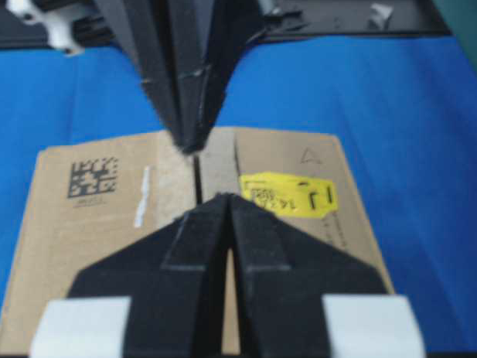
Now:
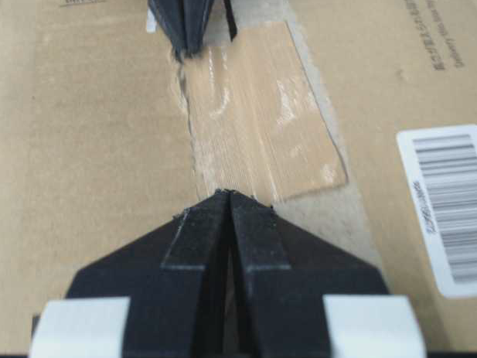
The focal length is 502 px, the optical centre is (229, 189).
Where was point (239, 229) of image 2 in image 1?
on the gripper
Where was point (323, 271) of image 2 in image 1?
on the gripper
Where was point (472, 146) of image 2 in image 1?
hidden
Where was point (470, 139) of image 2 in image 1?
hidden
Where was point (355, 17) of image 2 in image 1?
hidden
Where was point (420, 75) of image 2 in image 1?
hidden
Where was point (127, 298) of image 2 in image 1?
on the gripper
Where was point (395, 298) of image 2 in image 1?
on the gripper
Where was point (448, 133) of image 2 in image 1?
hidden
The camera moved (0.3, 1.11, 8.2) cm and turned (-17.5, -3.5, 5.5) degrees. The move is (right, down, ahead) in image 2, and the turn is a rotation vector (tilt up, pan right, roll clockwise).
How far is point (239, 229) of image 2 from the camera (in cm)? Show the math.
Match in image 1: it moves with the camera, so can't triangulate
Depth ≈ 12.0 cm
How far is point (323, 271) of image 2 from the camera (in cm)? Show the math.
Match in image 1: it moves with the camera, so can't triangulate
Depth ≈ 9.8 cm
